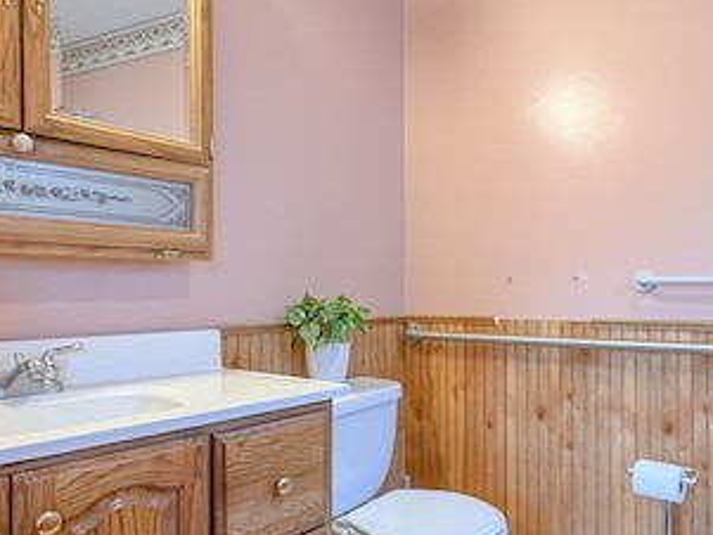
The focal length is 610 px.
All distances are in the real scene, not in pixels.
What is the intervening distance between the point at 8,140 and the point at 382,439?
116 centimetres

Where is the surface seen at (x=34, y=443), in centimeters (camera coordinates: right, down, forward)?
(-45, 26, 93)

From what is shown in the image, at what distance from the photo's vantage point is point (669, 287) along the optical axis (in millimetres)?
1623

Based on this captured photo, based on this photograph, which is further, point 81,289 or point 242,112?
point 242,112

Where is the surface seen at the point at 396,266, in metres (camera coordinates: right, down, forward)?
(0.17, 0.00, 2.23)

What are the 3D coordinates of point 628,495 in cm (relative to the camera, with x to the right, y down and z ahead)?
(82, 68, 168)

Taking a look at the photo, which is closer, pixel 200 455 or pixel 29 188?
pixel 200 455

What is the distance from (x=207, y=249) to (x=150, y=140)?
30cm

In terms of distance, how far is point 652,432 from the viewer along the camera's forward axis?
1.63 m

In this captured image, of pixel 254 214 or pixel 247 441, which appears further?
pixel 254 214

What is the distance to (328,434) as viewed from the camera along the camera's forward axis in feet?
4.33

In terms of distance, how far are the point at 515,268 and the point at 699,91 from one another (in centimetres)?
75

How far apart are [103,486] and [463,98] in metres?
1.65

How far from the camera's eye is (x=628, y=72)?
5.64 feet

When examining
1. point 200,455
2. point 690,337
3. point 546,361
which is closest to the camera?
point 200,455

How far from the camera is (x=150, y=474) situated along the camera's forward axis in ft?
3.43

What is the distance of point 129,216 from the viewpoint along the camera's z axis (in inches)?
60.1

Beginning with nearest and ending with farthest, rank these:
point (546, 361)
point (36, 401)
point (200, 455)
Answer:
point (200, 455) < point (36, 401) < point (546, 361)

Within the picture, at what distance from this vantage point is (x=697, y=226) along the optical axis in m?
1.57

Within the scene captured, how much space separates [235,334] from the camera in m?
1.75

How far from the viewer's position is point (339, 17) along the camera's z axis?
207cm

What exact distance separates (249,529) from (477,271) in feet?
3.90

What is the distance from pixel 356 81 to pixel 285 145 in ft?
1.33
